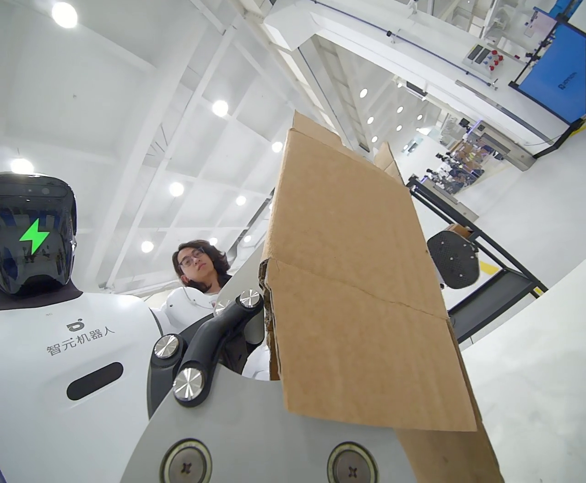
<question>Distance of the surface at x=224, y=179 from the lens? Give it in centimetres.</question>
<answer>Around 446 centimetres.</answer>
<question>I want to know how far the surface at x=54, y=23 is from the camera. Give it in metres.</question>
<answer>Estimated at 1.65 metres.</answer>
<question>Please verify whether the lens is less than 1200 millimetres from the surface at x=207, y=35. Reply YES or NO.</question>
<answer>NO</answer>
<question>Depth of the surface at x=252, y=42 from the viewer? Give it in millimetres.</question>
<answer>Roughly 2929 millimetres.</answer>
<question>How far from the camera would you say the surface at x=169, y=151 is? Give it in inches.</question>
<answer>Close to 127 inches.</answer>
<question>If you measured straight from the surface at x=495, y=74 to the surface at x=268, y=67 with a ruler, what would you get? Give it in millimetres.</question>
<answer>Around 3209 millimetres, point to point.</answer>
